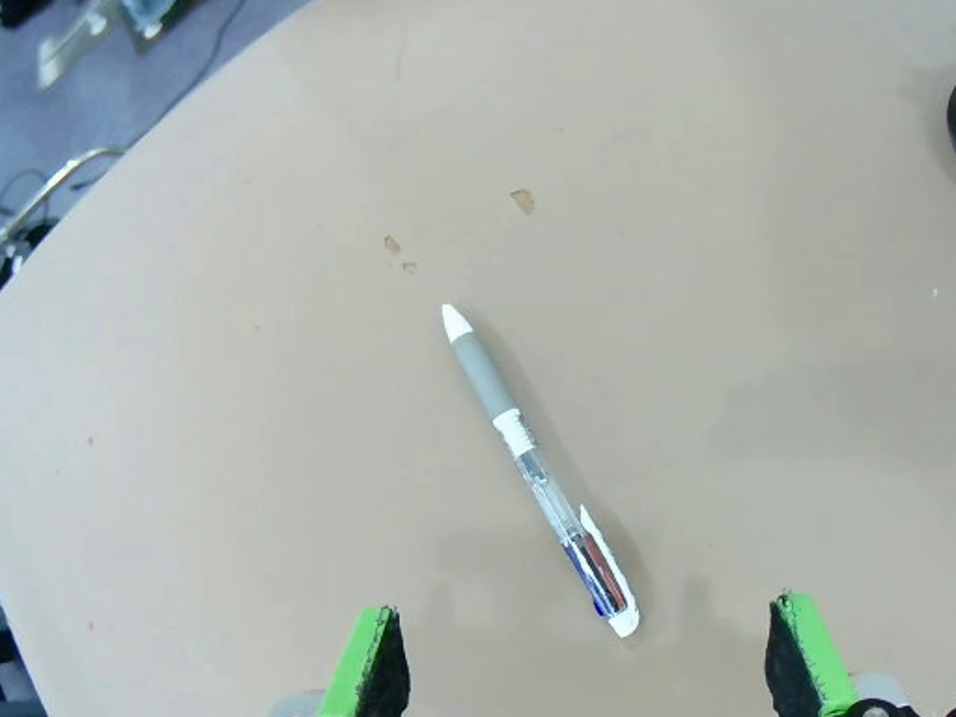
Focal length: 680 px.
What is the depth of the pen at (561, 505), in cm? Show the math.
Actual size ≈ 13.9 cm
Opposite edges: (450, 305), (632, 633)
Size in pixels = √((632 - 450)² + (633 - 305)²) = 375 px
Depth = focal length · actual size / size in pixels = 680 · 13.9 / 375 = 25.2 cm
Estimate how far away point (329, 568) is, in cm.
25.7
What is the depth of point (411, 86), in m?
0.277
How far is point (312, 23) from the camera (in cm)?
29.2
